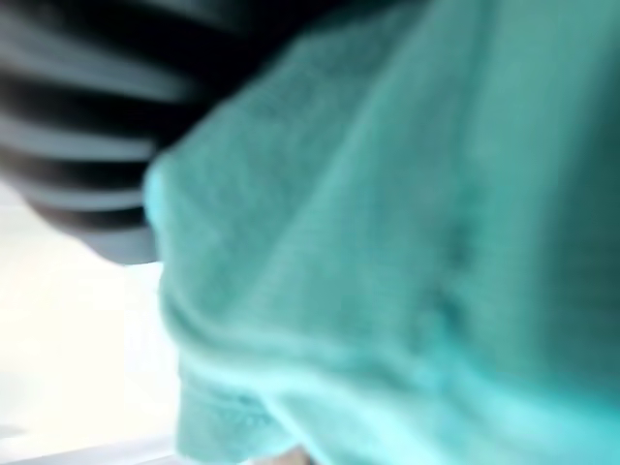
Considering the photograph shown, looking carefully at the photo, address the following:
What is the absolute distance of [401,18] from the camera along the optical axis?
5.3 centimetres

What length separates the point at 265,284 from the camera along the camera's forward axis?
0.060 meters

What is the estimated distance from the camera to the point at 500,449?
0.051m

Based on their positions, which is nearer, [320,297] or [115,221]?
[320,297]

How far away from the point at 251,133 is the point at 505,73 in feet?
0.149

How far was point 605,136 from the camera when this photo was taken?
42 mm

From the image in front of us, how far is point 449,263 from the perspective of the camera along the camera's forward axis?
0.050m

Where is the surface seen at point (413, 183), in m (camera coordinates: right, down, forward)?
(0.020, -0.011, 0.053)

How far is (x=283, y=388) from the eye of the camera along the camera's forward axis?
0.064 meters

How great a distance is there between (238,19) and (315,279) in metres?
0.051

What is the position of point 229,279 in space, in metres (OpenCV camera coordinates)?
(-0.016, 0.008, 0.064)

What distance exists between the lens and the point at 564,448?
0.146 feet

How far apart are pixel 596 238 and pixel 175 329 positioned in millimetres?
79

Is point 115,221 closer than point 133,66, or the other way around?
point 133,66

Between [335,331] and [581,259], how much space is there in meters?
0.040

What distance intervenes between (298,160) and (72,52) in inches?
1.63

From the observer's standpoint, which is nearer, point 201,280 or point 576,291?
point 576,291

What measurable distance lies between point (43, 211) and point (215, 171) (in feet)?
0.178

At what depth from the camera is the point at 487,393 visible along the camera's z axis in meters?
0.048

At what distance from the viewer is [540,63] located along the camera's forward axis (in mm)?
45

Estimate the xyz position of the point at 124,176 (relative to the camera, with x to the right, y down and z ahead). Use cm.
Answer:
(-4.2, -1.6, 6.9)
